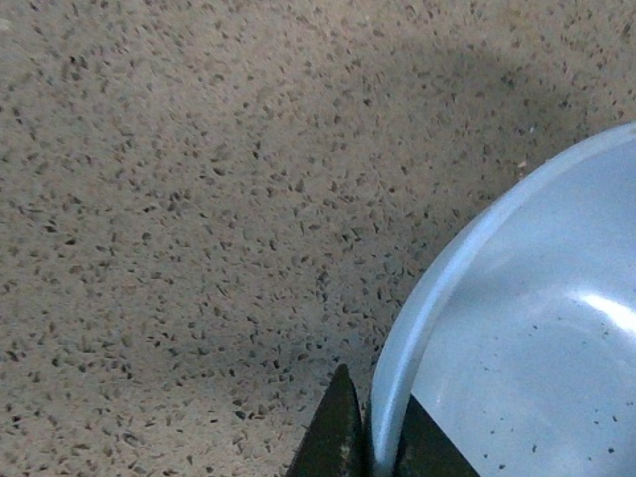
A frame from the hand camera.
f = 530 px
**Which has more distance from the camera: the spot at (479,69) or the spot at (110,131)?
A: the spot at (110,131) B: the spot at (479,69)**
B: the spot at (479,69)

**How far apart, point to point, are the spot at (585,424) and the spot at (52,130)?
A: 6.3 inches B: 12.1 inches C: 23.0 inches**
A: 6.3 inches

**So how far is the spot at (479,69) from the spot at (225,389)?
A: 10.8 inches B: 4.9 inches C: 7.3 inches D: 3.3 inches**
B: 4.9 inches

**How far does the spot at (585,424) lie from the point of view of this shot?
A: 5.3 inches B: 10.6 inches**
A: 5.3 inches

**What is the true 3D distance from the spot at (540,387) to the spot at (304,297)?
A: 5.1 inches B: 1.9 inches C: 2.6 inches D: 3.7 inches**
C: 2.6 inches

